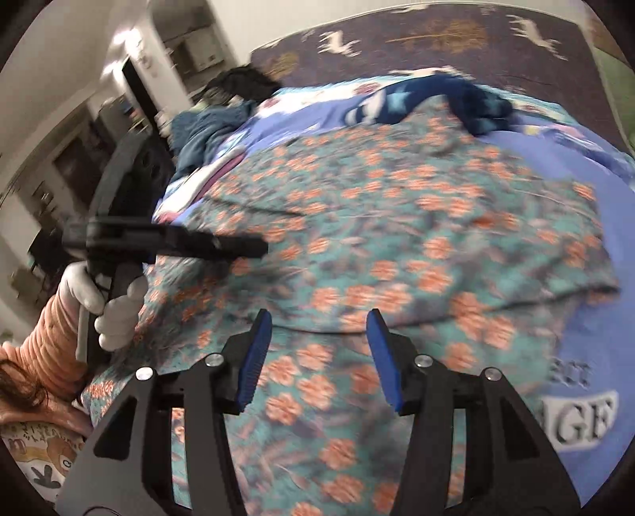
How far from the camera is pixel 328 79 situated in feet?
2.973

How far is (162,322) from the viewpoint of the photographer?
0.200 metres

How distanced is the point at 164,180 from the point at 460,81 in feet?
1.264

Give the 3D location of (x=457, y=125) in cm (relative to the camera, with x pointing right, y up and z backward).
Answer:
(17.2, 15.7, -23.5)

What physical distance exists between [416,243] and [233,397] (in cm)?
15.7

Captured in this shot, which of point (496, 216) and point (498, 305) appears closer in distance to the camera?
point (498, 305)

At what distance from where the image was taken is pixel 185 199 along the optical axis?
1.793 ft

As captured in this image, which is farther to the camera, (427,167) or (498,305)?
(427,167)

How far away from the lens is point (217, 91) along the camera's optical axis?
1.060 m

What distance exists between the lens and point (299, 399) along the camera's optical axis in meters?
0.125

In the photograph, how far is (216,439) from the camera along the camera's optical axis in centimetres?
4.3

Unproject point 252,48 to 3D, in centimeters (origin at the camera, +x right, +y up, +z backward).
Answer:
(-47.2, 148.1, -126.7)

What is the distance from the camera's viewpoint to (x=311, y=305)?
16.5 centimetres

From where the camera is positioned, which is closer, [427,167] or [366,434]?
[366,434]

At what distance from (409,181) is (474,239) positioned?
94mm

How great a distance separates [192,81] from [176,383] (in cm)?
405.7

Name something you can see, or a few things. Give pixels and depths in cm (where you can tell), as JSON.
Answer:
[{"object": "fuzzy navy fleece", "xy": [424, 88], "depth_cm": 27.6}, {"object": "periwinkle printed bedsheet", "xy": [575, 167]}]

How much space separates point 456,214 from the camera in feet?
0.580
